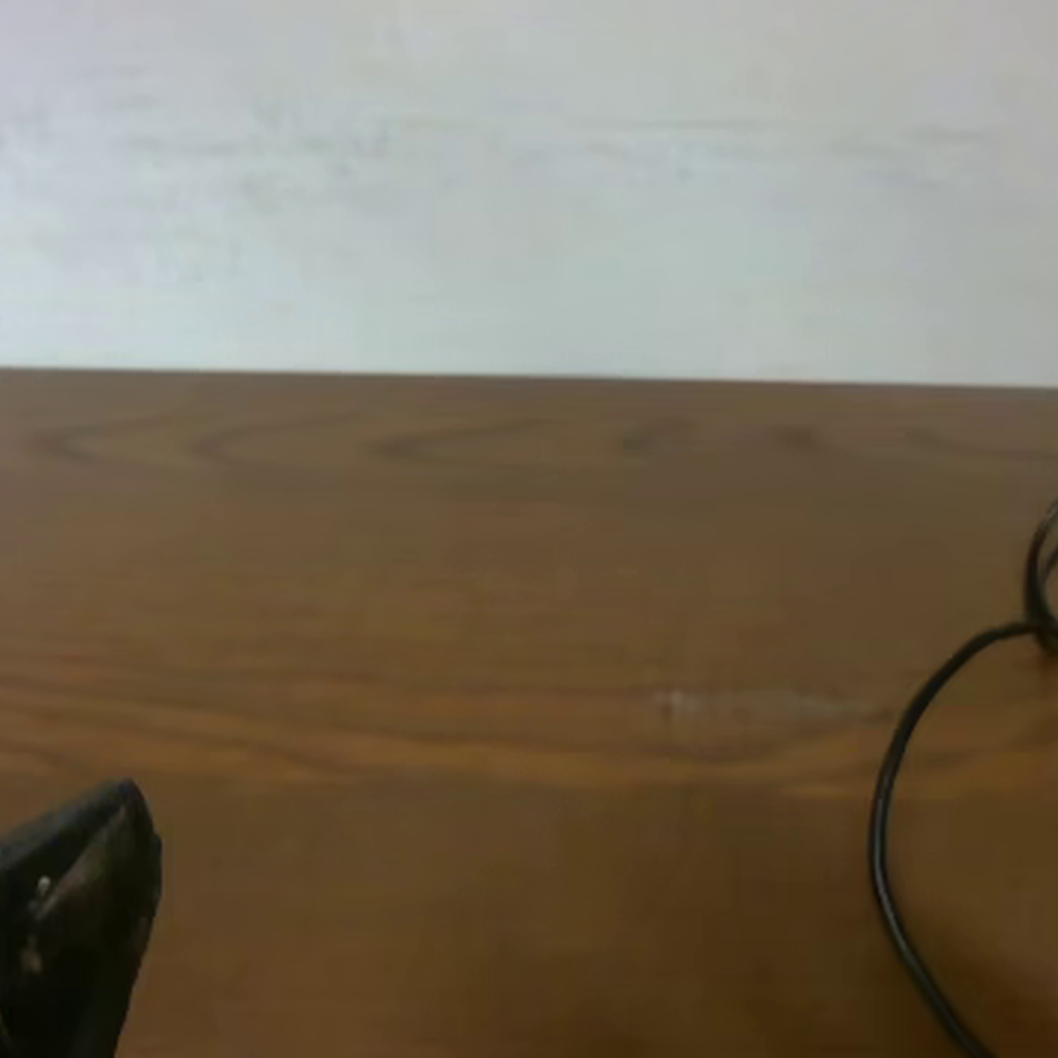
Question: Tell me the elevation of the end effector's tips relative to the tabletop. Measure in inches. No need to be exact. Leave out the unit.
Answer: 7

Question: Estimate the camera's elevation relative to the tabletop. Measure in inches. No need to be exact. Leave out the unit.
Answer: 10

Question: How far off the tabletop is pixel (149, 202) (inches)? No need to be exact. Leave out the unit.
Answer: 4

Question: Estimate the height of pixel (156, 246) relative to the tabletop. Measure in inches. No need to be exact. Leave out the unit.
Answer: 3

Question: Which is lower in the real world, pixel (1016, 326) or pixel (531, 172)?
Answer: pixel (1016, 326)

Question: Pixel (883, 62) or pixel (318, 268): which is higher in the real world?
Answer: pixel (883, 62)

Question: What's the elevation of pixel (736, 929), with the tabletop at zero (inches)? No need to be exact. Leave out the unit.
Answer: 0

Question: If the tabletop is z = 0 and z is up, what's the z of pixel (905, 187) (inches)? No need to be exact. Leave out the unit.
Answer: 5

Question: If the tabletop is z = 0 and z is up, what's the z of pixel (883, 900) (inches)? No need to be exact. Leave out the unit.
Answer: 0

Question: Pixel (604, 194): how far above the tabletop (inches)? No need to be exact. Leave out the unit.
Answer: 5

